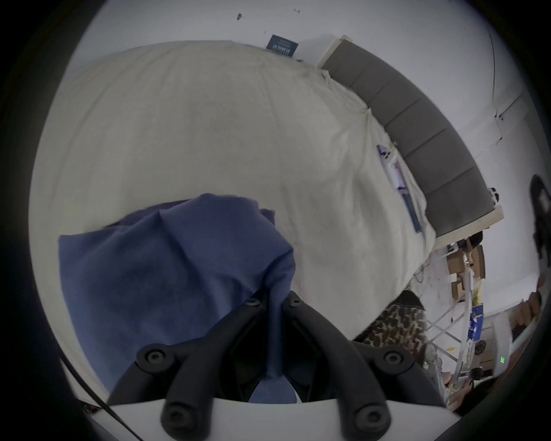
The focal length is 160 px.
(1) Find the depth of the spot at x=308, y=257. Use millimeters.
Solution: 202 millimeters
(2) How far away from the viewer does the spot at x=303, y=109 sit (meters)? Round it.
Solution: 0.33 meters
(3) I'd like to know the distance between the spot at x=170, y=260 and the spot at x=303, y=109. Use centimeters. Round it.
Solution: 40 centimeters
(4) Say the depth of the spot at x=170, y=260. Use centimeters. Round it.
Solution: 13 centimeters
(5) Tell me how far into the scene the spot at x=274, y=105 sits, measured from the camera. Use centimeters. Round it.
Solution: 29 centimeters
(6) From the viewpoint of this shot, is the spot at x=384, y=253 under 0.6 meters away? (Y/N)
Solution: Y
